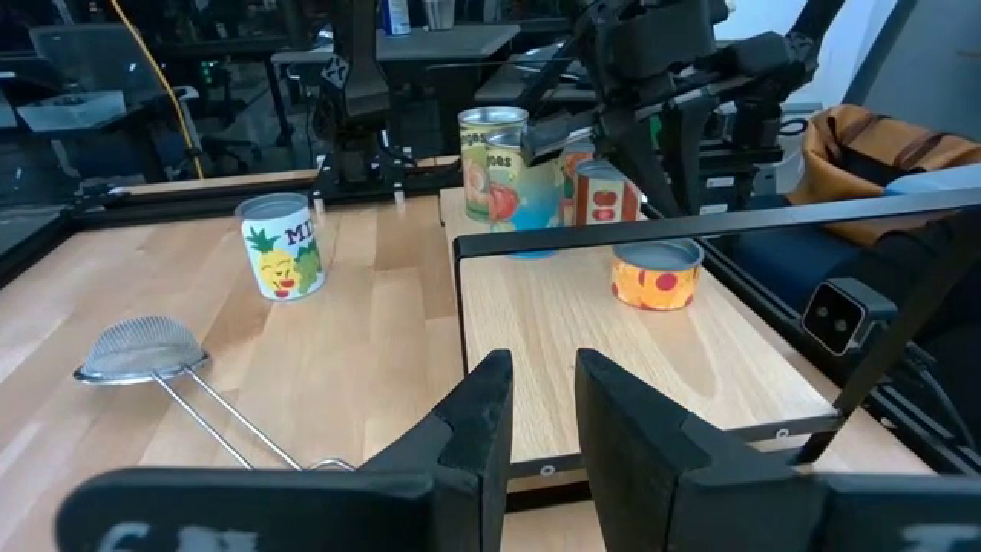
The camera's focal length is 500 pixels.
### If you had to point to where the pineapple can at (x=273, y=215) is, would you point right or left of centre?
left

### Is there more horizontal room between the pineapple can at (x=273, y=215) and the right edge of the photo than between it and the left edge?
yes

